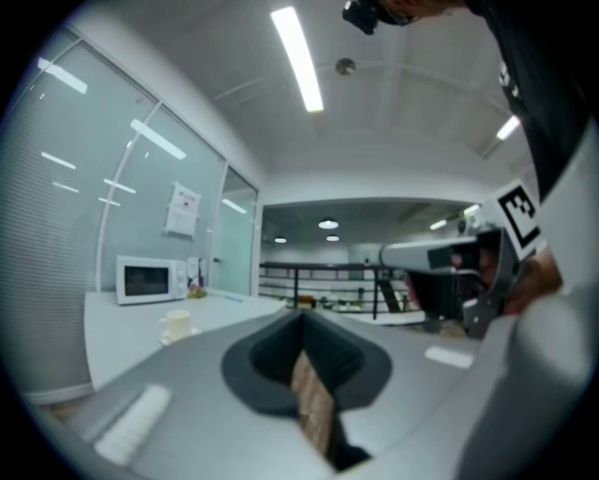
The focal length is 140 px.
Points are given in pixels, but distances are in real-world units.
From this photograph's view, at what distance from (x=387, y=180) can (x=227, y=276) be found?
10.505 ft

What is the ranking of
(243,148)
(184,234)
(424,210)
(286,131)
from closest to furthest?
(184,234)
(243,148)
(286,131)
(424,210)

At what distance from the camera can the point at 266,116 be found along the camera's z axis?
6.667ft

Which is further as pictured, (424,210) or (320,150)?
(424,210)

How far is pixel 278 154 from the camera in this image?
2.796 m

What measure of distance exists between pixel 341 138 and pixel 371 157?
763mm

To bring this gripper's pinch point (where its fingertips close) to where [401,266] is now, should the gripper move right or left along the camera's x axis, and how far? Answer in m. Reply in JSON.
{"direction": "right", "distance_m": 0.099}

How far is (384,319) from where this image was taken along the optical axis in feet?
6.619

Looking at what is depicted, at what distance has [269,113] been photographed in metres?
1.984

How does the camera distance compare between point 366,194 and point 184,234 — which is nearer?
point 184,234

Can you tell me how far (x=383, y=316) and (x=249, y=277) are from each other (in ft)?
7.980

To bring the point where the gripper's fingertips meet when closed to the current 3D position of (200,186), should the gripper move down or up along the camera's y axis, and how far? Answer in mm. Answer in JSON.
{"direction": "up", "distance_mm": 648}

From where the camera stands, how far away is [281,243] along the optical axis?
6.222m

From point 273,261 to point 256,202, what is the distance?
402.3 centimetres

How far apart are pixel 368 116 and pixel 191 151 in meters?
2.976

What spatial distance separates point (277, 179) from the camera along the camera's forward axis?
2666mm

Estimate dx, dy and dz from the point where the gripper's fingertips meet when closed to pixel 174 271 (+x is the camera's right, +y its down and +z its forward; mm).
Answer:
(-774, 135, 571)

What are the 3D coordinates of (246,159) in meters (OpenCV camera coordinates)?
(-0.897, -1.340, 2.079)

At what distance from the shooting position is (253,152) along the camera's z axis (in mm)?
2236

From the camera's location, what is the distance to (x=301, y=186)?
2482 mm

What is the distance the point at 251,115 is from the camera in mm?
1922

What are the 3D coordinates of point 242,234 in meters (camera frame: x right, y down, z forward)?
(-1.014, -0.099, 2.375)

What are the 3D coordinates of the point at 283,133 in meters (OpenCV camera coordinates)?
(-0.357, -2.181, 2.470)

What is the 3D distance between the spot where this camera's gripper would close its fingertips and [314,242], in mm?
5806

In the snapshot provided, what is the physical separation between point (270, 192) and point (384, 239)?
4.825m

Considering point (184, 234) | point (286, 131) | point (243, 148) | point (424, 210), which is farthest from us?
point (424, 210)
